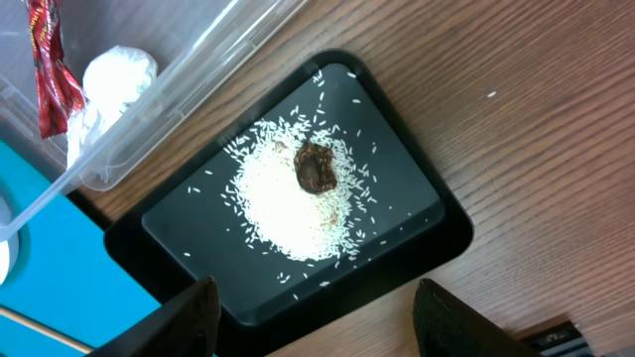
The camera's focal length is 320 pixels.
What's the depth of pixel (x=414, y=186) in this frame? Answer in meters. The camera is 0.274 meters from pixel (x=414, y=186).
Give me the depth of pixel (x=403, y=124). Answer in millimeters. Pixel (x=403, y=124) sits about 239 millimeters away.
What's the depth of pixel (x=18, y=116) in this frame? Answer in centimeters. 28.5 centimeters, roughly.
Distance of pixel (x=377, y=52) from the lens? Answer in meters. It's about 0.242 meters away.
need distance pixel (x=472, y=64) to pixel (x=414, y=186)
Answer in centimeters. It comes to 10.4 centimeters.
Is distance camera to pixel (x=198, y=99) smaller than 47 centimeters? yes
